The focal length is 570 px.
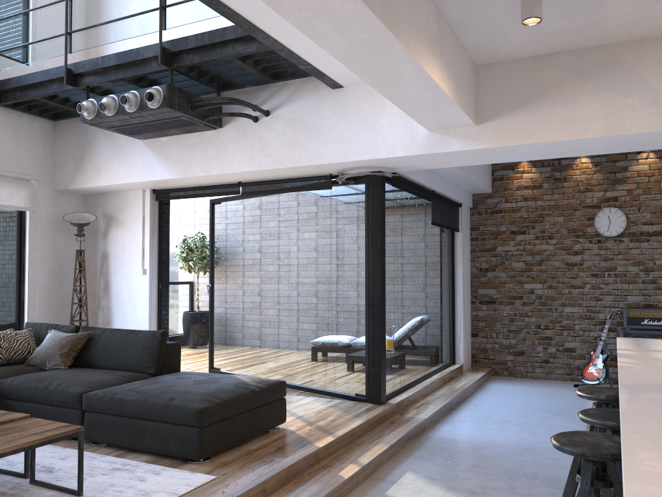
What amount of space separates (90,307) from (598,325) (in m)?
6.03

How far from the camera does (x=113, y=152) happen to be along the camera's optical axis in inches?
229

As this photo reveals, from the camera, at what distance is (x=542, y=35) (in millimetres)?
3680

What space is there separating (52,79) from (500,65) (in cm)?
389

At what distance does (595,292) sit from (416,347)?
2.65 meters

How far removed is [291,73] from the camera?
4.85 m

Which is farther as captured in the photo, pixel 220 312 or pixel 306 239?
pixel 220 312

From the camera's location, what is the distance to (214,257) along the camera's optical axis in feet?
22.2

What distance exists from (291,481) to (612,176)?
5.66m

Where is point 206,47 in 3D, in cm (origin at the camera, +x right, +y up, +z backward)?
(-97, 163, -446)

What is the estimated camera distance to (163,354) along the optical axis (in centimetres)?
454

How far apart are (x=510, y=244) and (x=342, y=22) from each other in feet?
18.4

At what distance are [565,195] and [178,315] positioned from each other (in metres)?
6.24

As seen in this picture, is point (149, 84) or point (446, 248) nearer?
point (149, 84)

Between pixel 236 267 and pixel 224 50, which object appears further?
pixel 236 267

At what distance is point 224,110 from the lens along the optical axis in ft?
17.1

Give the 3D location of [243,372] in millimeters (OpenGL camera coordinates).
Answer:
(-970, -1273, -6348)

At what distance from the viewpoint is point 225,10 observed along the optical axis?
3.32m

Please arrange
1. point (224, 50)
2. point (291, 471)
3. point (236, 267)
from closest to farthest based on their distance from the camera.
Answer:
point (291, 471) → point (224, 50) → point (236, 267)

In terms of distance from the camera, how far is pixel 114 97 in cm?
481

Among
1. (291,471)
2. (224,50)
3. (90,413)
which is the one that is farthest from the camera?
(224,50)

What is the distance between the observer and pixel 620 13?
11.1 ft

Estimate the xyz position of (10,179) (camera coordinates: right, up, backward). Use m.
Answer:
(-3.21, 0.78, -5.73)
